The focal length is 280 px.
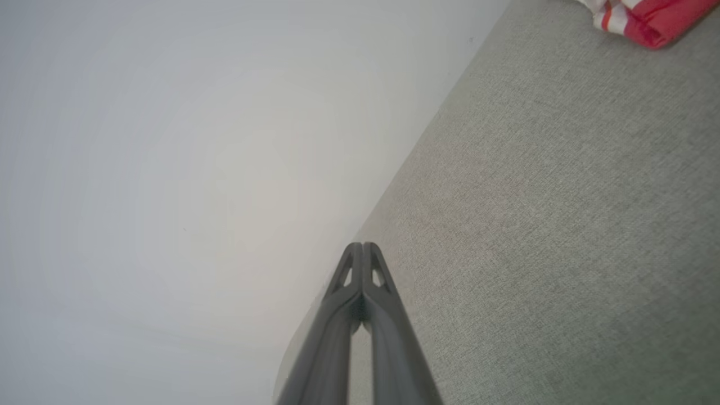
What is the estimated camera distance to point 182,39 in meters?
0.42

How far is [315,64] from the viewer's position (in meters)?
0.50

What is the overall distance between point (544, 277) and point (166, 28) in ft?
1.86

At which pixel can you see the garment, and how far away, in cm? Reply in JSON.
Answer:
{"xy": [646, 16], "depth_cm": 13.9}

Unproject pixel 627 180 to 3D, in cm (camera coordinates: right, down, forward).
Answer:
(13.3, -2.2, 13.4)

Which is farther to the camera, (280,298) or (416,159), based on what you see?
(280,298)

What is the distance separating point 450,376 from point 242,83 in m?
0.55

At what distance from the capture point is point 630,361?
0.11m

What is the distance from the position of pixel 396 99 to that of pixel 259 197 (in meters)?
0.36

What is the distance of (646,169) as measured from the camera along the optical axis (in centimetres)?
12.8

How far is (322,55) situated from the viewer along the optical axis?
49.4cm

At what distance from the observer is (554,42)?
21.3 cm

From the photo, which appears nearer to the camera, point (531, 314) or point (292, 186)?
point (531, 314)

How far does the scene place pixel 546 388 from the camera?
0.443 ft

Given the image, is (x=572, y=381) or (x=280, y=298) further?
(x=280, y=298)

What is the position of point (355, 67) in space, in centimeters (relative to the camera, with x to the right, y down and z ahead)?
(-1.0, -28.9, 50.9)

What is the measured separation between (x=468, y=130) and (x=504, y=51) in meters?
0.09

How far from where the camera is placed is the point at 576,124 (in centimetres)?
16.9
